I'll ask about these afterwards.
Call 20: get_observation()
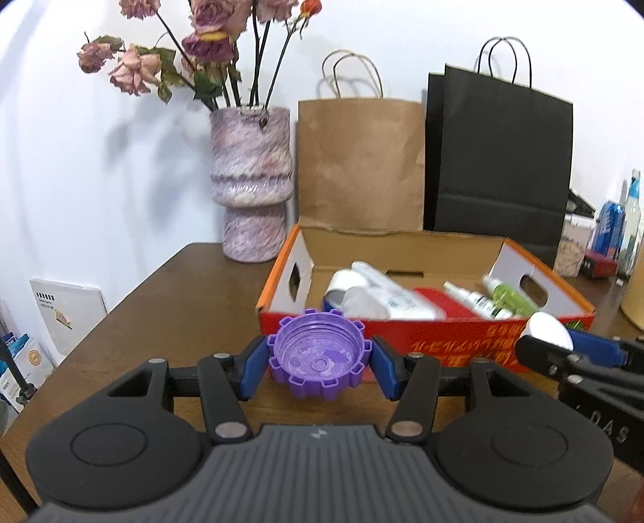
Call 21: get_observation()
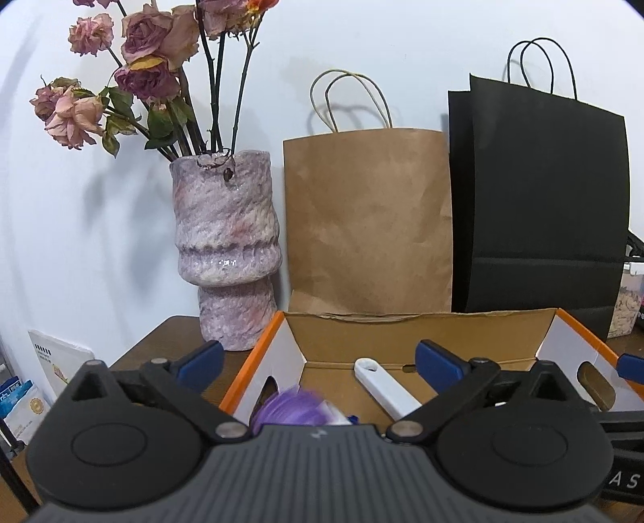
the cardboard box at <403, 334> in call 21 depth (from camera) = 31 centimetres
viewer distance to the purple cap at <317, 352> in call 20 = 15 centimetres
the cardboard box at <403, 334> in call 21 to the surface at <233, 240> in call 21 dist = 21 centimetres
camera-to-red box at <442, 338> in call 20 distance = 22 centimetres
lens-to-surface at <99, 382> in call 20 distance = 22 centimetres
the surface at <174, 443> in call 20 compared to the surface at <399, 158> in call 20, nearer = the surface at <174, 443> in call 20
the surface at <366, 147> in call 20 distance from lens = 44 centimetres
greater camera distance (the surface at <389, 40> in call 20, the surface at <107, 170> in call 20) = the surface at <107, 170> in call 20
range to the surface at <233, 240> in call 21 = 32 centimetres
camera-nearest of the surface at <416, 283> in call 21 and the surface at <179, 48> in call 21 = the surface at <179, 48> in call 21
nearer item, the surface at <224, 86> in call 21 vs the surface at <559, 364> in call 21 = the surface at <559, 364> in call 21
